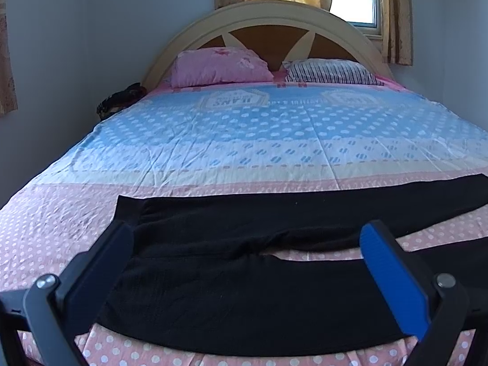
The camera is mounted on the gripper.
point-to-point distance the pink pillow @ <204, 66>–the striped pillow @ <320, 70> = 0.73 meters
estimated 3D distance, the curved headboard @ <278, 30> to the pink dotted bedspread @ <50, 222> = 1.83 meters
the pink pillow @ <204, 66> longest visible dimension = 0.58 meters
